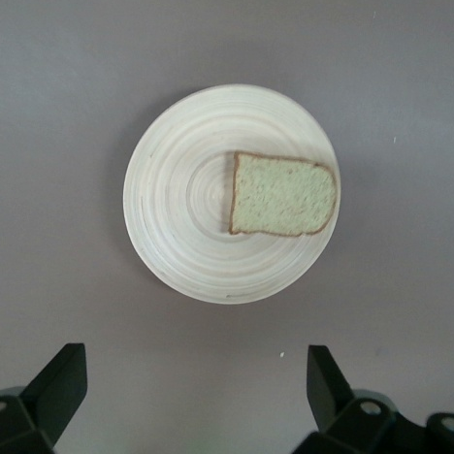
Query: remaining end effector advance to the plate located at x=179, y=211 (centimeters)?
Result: 36.3
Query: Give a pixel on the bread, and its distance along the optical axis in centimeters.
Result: x=280, y=195, 51.7 cm
